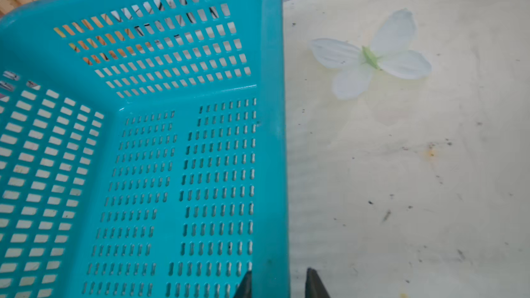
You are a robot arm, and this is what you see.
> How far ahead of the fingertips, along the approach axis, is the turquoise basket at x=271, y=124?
2.5 centimeters
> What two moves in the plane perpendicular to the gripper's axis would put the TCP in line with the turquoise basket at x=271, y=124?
0.2 centimeters to the left; 6.0 centimeters up
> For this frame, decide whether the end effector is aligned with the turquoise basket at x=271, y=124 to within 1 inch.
No
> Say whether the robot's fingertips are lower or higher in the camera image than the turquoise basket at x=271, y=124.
Lower
